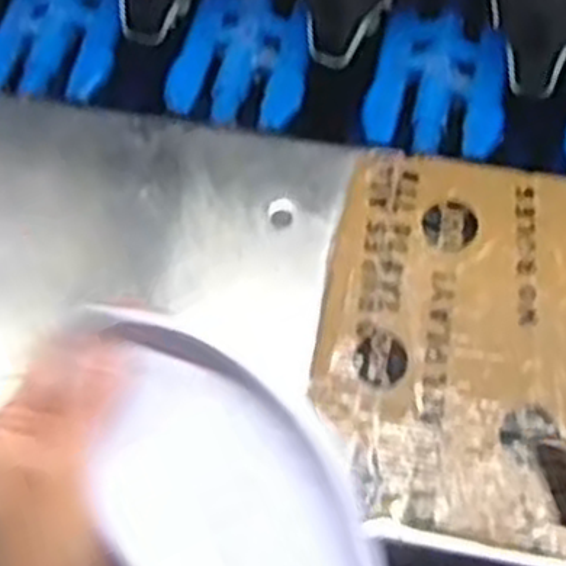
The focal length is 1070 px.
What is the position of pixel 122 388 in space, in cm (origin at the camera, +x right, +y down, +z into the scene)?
(-6.3, 4.1, 43.2)

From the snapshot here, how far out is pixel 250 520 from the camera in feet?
1.40

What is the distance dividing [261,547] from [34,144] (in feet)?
1.20

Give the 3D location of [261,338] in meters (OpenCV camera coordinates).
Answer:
(-0.012, 0.032, 0.622)

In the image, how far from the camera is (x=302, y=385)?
0.60 m

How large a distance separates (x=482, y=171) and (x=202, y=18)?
0.818ft

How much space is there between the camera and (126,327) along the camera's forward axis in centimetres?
43.0

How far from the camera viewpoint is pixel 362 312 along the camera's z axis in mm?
620

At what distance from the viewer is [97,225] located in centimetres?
67.6

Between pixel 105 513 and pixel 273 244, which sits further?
pixel 273 244

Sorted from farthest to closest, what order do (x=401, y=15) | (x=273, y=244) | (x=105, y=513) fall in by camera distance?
(x=401, y=15) > (x=273, y=244) > (x=105, y=513)

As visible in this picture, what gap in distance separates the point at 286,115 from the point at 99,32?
158 millimetres

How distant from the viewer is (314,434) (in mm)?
591

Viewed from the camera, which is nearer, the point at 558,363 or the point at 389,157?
the point at 558,363

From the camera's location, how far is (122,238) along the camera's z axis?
26.38 inches

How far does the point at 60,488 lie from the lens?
416 millimetres

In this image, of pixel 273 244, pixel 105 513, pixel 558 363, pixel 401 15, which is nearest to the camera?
pixel 105 513

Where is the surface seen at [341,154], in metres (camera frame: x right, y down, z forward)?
(0.036, -0.080, 0.663)

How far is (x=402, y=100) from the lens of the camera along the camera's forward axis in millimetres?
720

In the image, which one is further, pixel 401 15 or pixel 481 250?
pixel 401 15

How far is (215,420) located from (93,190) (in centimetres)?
28.9

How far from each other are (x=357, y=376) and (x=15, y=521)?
0.789ft

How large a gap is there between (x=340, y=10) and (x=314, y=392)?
0.25 metres
